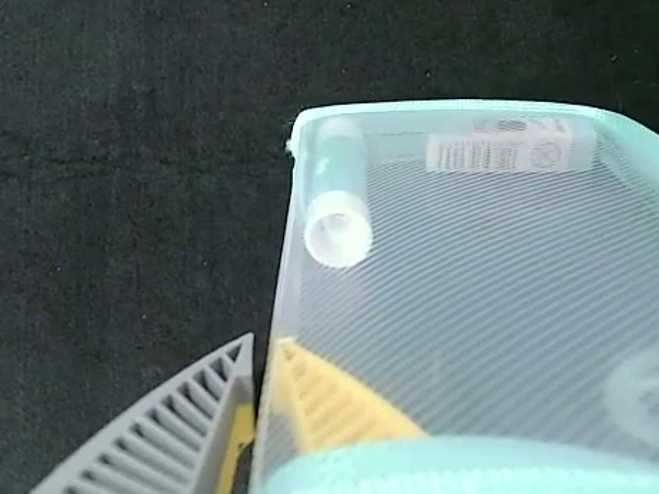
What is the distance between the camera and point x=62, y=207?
Around 240 millimetres
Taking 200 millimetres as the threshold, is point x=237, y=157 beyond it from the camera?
Yes
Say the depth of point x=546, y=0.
Around 239 millimetres
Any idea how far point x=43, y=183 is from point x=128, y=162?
Around 33 millimetres
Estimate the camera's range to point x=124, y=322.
Around 242 millimetres
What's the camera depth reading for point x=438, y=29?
Around 237 millimetres
